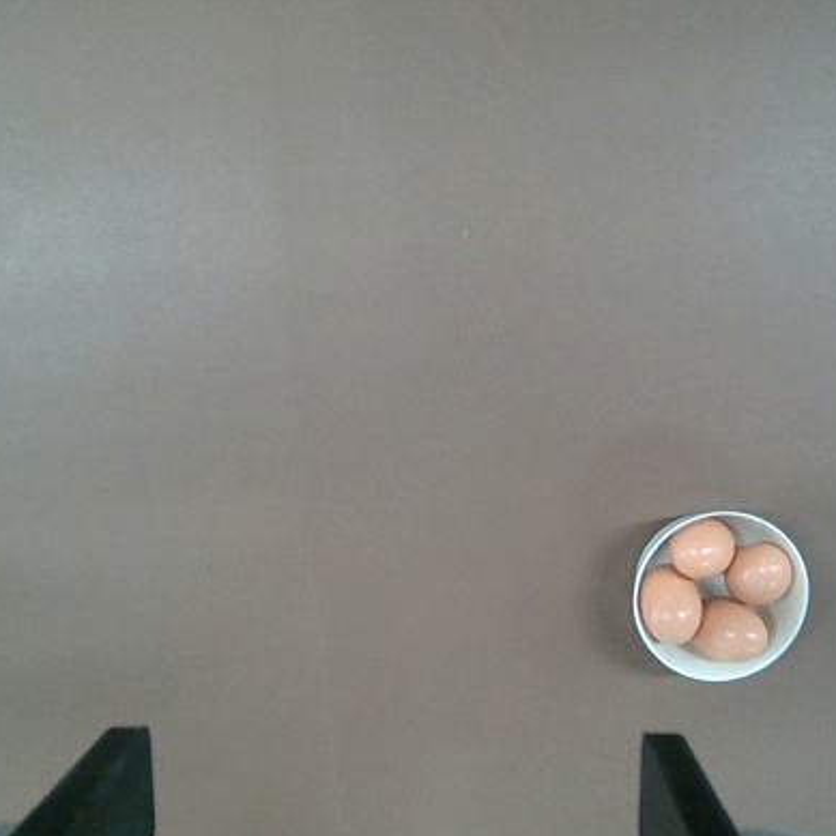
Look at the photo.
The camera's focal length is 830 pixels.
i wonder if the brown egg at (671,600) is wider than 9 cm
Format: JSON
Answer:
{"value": false}
